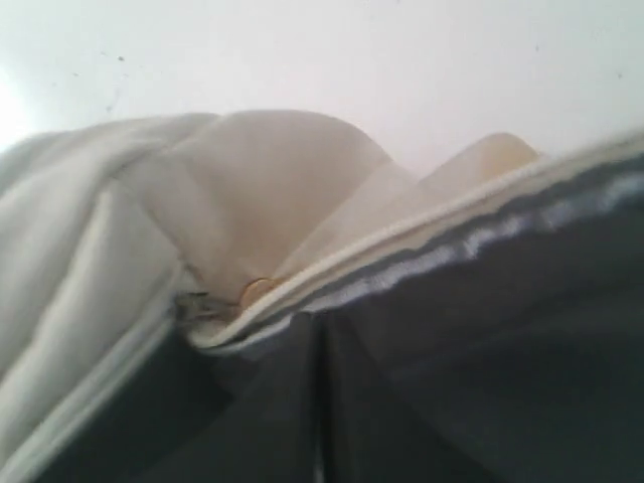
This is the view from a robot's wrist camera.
depth at the spot at pixel (577, 62) (inches)	11
nearer the camera, the spot at pixel (361, 36) or the spot at pixel (262, 449)	spot at pixel (262, 449)
real distance the spot at pixel (262, 449) to the spot at pixel (333, 58) (inches)	12
3D distance between the spot at pixel (577, 62) and the spot at pixel (326, 408) (inches)	11
nearer of the spot at pixel (333, 58) and the spot at pixel (326, 408)	spot at pixel (326, 408)
distance from camera to the spot at pixel (263, 78) (inches)	14
